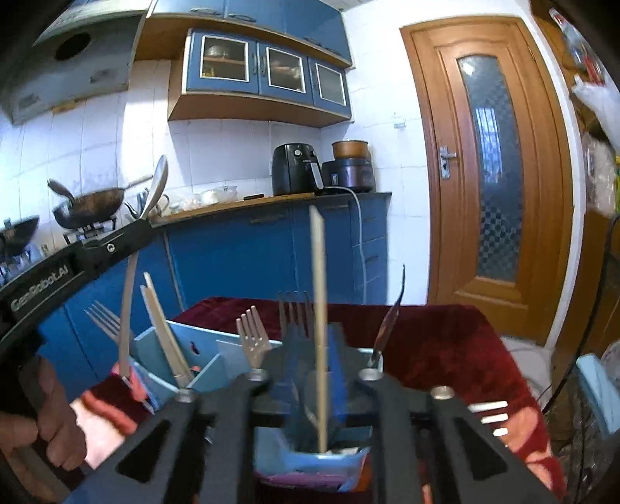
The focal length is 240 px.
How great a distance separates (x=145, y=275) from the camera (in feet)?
0.609

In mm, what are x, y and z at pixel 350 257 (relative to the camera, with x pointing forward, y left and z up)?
(1210, -202, 61)

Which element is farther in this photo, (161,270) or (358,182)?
(358,182)

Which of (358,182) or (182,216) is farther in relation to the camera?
(358,182)

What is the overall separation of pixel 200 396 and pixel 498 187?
4.508 feet

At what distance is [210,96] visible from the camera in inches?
29.79

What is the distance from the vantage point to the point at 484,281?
1069 millimetres

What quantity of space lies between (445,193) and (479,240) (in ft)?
1.043

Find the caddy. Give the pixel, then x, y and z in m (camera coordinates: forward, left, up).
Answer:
[202, 340], at (0.182, 0.093, -0.061)

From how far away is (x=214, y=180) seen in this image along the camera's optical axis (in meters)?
1.129

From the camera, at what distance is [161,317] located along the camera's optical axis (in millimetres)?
184

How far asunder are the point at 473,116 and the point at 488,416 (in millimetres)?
1354

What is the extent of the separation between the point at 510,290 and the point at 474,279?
0.785ft

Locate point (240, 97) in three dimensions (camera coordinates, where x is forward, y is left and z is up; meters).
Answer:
(0.843, 0.323, 0.786)

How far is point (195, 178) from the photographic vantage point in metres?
1.054

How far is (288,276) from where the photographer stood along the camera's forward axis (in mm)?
941

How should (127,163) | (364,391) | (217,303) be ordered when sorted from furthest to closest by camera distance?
(127,163), (217,303), (364,391)

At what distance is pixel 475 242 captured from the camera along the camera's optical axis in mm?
1063

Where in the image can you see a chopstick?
(317, 278)
